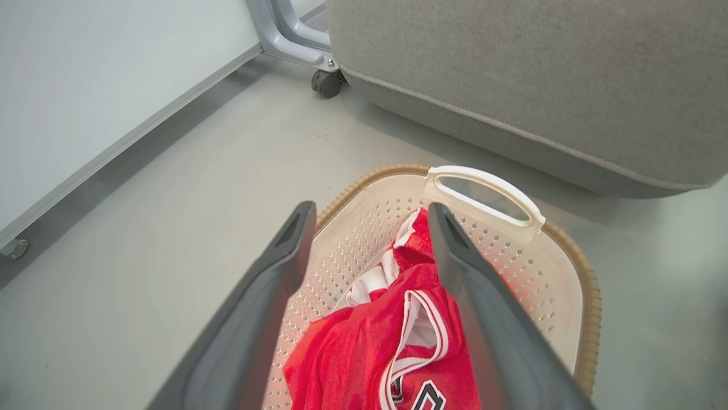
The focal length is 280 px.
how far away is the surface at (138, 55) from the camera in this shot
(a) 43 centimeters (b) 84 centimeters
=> a
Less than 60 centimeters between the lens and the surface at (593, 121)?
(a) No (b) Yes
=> b
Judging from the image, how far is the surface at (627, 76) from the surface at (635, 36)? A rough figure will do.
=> 4 centimeters
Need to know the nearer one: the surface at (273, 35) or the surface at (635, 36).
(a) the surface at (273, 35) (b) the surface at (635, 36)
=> b
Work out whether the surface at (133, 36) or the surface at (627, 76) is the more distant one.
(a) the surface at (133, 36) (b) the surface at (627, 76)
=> a
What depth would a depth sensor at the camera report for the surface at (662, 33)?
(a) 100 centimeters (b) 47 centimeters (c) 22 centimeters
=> c
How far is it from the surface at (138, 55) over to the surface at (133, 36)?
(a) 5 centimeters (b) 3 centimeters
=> b
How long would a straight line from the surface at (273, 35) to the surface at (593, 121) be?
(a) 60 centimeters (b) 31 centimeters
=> a
